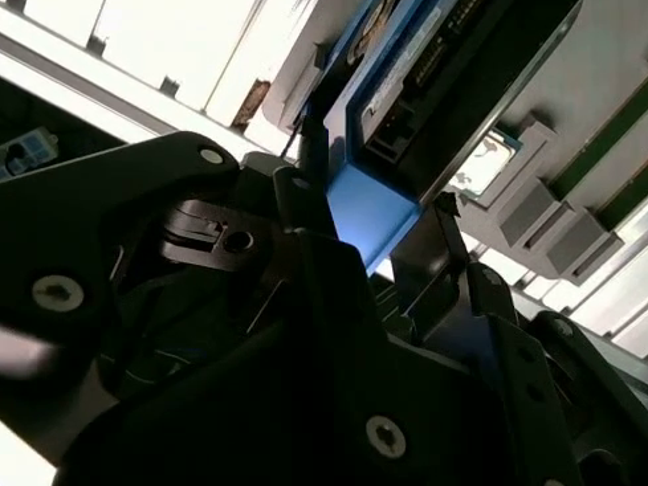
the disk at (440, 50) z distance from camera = 5 inches.
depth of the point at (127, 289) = 4 inches.
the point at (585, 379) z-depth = 4 inches.
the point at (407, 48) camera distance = 5 inches.
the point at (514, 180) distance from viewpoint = 11 inches.
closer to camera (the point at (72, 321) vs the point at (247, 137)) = The point at (72, 321).
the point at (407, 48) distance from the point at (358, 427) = 4 inches.
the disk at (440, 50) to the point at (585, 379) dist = 3 inches.
